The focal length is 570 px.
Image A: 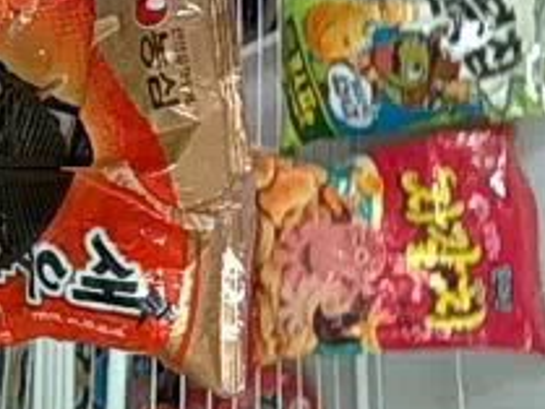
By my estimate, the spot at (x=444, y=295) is 0.411 m from the camera.
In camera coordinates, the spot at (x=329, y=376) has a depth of 0.568 m.
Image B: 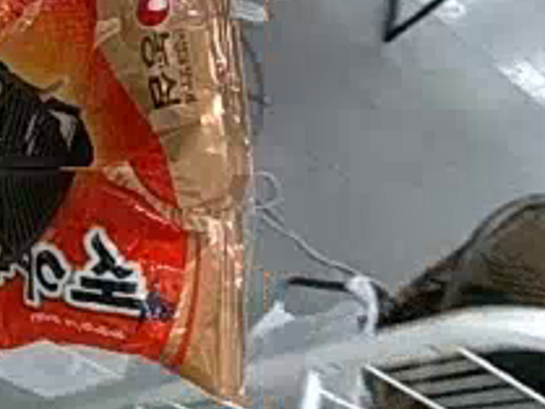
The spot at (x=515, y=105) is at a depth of 2.918 m.
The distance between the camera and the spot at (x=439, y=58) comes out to 2.641 m.
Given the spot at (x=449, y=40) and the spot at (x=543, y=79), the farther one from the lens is the spot at (x=543, y=79).
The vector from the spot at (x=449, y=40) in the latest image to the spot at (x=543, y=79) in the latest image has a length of 0.826 m.
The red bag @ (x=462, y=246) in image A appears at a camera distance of 0.414 m.
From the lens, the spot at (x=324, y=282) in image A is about 0.420 m away.
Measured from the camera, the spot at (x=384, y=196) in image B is 2.032 m away.
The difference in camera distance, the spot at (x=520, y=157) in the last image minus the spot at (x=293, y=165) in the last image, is 0.933 m.
